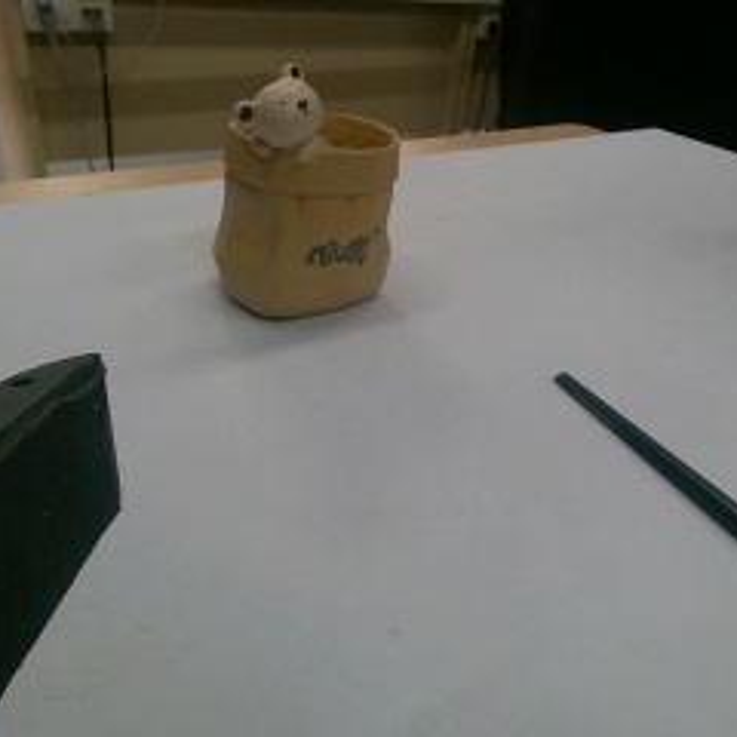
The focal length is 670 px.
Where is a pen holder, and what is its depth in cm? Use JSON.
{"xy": [305, 250], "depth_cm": 28.6}
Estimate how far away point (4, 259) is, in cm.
33.3
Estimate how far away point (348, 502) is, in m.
0.215
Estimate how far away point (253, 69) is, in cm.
164.9
